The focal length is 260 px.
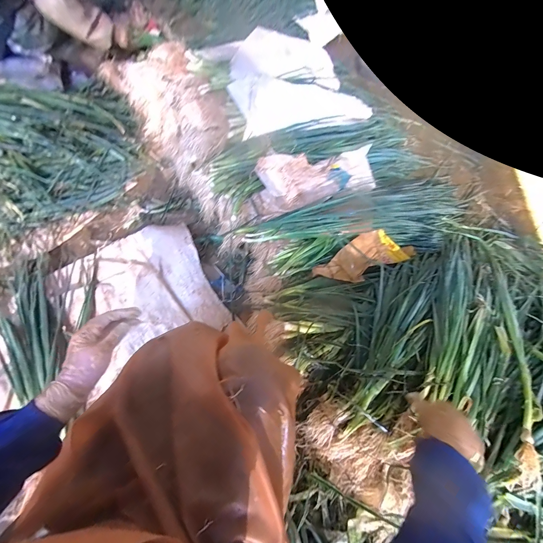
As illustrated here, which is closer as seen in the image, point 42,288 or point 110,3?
point 42,288

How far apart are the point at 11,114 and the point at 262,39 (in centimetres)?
97.9

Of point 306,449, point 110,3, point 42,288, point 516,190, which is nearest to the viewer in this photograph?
point 306,449

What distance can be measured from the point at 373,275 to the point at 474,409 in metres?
0.403

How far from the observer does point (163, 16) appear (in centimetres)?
203.7

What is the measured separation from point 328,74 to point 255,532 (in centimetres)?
147.5

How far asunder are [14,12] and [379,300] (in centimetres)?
184.3

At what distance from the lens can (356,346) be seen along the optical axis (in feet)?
2.251

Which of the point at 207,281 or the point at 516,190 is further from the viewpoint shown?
the point at 516,190

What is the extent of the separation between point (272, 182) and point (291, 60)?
0.650 meters

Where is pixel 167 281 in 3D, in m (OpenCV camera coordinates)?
(-0.343, 0.034, 0.862)

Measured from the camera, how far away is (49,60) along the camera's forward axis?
124.1cm

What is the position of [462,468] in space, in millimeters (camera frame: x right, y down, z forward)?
(266, 275, 361)

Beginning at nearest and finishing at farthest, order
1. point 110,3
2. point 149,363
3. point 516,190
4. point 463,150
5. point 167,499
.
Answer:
point 167,499 < point 149,363 < point 516,190 < point 463,150 < point 110,3

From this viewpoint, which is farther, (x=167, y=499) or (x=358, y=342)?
(x=358, y=342)

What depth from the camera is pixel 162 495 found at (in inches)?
14.58

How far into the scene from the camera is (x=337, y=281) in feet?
2.628

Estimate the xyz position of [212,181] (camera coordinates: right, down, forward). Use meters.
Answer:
(-0.208, -0.319, 0.918)

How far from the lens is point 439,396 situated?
0.560 m

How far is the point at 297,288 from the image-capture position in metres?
0.799

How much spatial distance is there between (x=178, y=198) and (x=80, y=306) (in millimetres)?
525

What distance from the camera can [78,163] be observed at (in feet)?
3.479

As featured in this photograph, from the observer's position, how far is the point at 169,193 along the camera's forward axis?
43.25 inches
